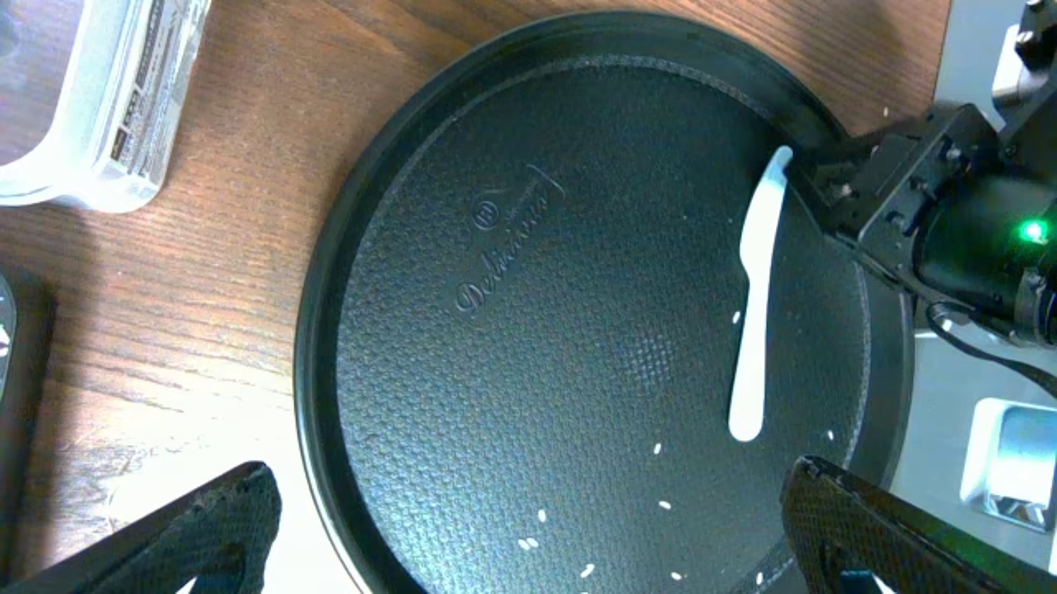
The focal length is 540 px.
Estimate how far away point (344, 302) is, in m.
0.242
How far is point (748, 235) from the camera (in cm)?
31.0
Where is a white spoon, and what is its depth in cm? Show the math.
Location: (765, 207)
Opposite edges: (739, 439), (770, 160)
Apparent size = √((770 - 739)² + (439 - 160)²) = 281 px
Physical size ≈ 16.3 cm
Distance = focal length · physical size / apparent size = 540 · 16.3 / 281 = 31.3 cm
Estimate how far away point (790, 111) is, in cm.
31.7
